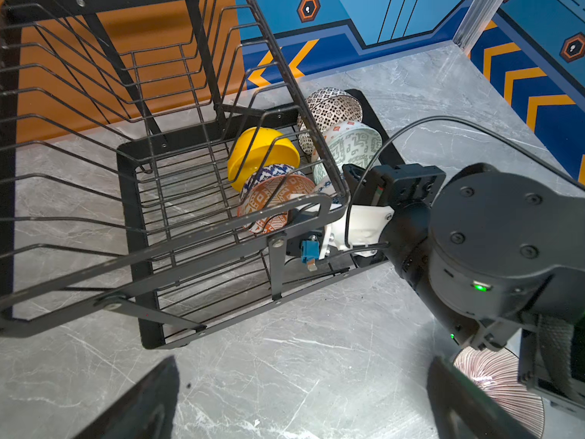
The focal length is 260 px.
I need to line up with the yellow bowl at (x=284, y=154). How far sideways? Use a full sentence.
Answer:
With respect to the gripper tips, the lateral displacement of the yellow bowl is 2.5 centimeters to the left.
Along the line the hand is pointing, how far ahead of the fingertips does the yellow bowl lie? Use a full sentence.
Answer:
The along-axis distance from the fingertips to the yellow bowl works out to 31.4 centimeters.
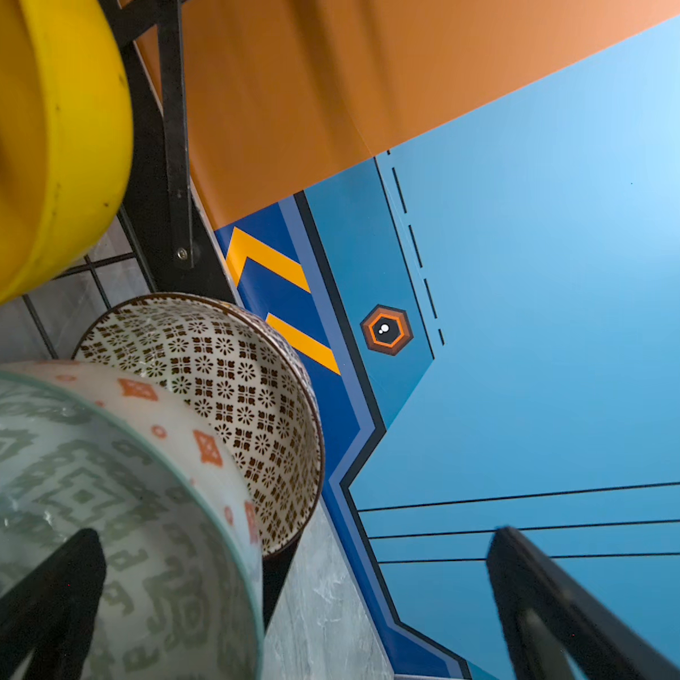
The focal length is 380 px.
I need to line up with the dish rack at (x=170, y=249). How far sideways? Use a full sentence.
Answer:
With respect to the gripper tips, the lateral displacement of the dish rack is 6.7 centimeters to the left.
Along the line the hand is pointing, how far ahead of the fingertips does the dish rack lie? Use a full sentence.
Answer:
The along-axis distance from the fingertips to the dish rack works out to 13.8 centimeters.
